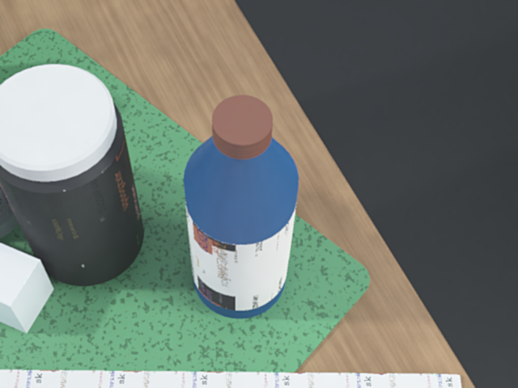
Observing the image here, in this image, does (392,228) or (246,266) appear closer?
(246,266)

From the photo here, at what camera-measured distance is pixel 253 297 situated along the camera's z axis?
519 millimetres

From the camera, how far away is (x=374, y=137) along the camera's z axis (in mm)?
1359

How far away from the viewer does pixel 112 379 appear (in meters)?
0.53

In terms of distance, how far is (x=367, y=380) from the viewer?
1.736 ft

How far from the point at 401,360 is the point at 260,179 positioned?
19.0 cm

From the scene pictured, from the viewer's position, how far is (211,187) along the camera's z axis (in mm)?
428

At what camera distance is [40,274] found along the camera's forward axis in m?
0.52

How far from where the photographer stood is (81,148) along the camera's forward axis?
433 millimetres

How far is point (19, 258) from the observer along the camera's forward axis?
514 mm

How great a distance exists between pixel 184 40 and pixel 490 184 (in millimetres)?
787

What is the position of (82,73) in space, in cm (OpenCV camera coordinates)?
(-9.8, -6.7, 45.8)

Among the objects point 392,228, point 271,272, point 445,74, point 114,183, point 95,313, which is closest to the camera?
point 114,183

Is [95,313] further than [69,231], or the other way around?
[95,313]

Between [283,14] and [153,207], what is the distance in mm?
965

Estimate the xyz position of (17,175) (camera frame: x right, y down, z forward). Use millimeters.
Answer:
(-128, -10, 438)

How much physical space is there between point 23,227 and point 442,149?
96.4 centimetres

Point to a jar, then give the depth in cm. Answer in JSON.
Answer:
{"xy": [69, 174], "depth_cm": 43.6}
